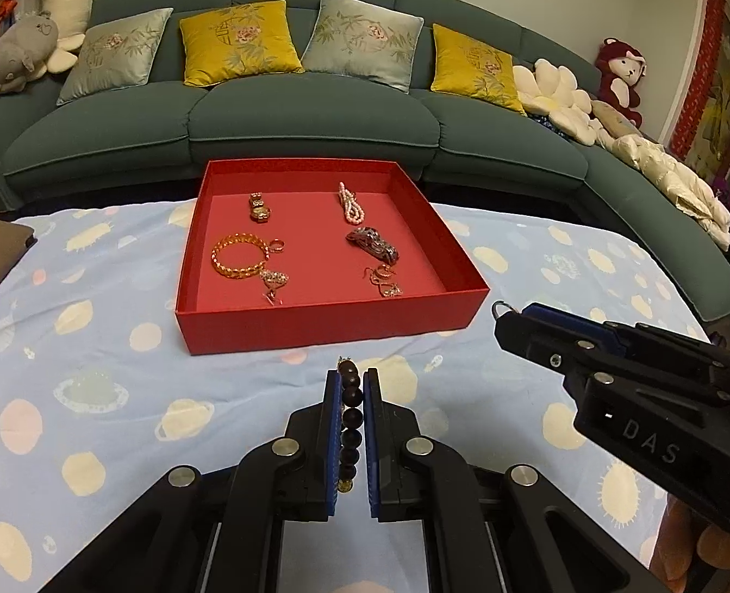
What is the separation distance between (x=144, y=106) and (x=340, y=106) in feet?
1.841

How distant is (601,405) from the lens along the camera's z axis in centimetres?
7.7

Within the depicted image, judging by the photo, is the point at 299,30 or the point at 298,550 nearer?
the point at 298,550

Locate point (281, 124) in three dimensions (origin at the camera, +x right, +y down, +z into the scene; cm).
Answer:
(-20.9, -43.9, 76.2)

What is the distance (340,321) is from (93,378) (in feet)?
0.661

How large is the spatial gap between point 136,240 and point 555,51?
210.2 centimetres

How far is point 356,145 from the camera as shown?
2.763 feet

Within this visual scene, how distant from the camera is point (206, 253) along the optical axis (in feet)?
0.994

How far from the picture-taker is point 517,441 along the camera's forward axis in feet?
0.738

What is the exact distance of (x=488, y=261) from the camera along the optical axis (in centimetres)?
37.9

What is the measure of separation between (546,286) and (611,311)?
0.117 metres

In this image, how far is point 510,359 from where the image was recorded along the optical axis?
11.06 inches

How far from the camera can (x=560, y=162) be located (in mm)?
1010

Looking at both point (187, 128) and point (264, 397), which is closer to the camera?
point (264, 397)

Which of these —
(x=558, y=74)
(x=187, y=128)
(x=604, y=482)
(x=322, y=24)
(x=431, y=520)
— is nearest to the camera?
(x=431, y=520)

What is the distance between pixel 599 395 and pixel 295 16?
149.4 centimetres

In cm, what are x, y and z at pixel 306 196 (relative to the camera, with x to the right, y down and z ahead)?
(-7.2, -12.6, 40.6)

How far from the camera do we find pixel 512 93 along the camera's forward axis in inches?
44.38

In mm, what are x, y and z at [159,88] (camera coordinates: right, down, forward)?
(-645, -663, 771)

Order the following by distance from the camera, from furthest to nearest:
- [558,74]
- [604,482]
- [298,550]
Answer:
[558,74], [604,482], [298,550]

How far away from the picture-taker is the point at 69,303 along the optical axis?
0.742 ft

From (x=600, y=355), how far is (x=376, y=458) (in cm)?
8.6

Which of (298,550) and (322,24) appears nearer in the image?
(298,550)
